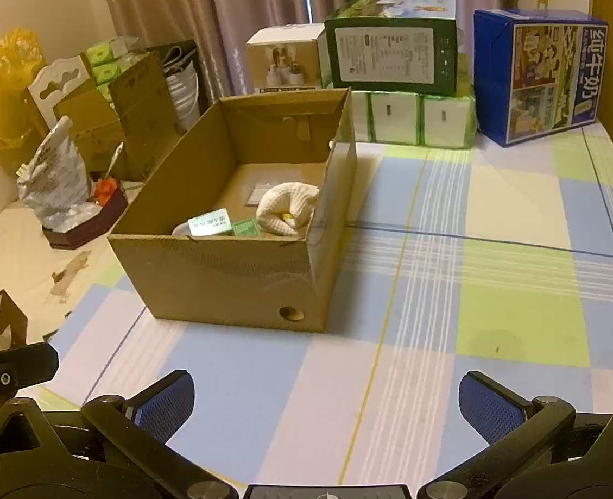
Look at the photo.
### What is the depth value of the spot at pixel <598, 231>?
about 0.450 m

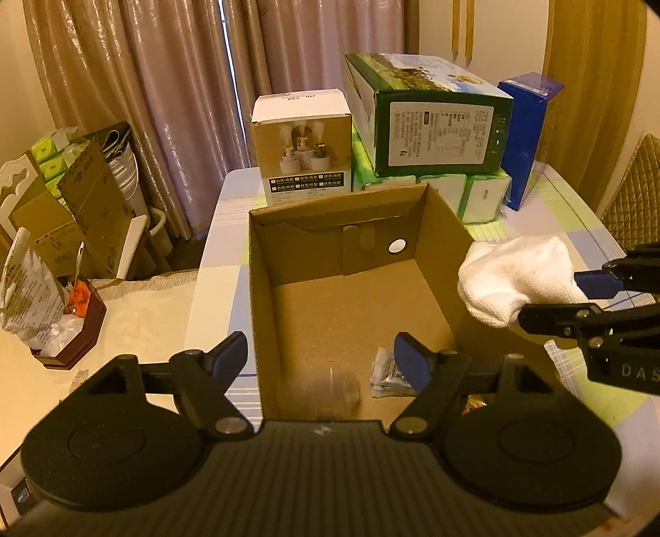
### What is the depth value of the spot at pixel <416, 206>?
about 0.354 m

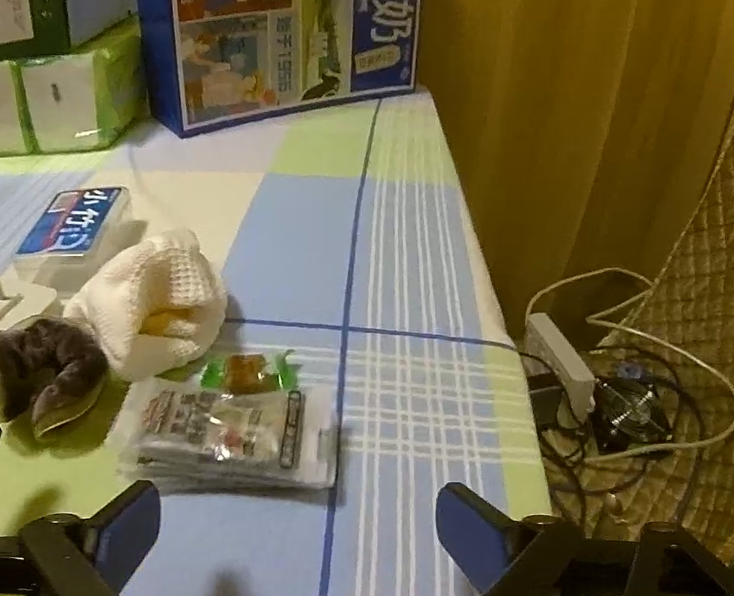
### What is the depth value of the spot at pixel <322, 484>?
about 0.199 m

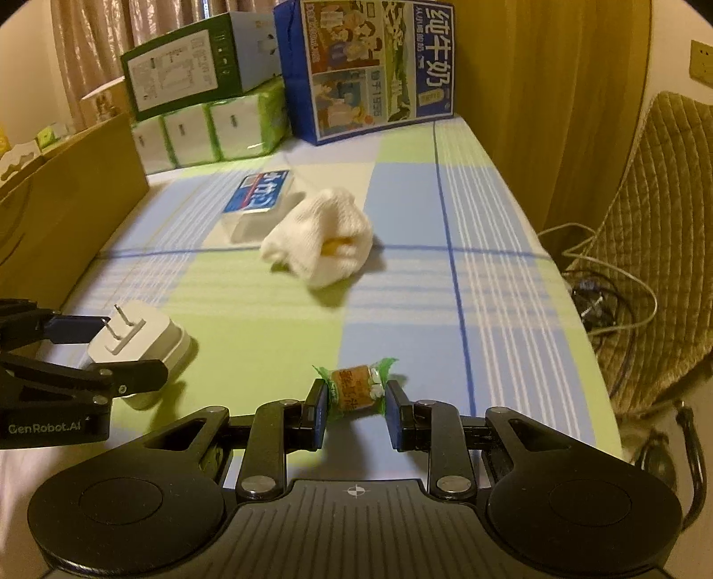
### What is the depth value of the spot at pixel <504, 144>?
about 0.586 m

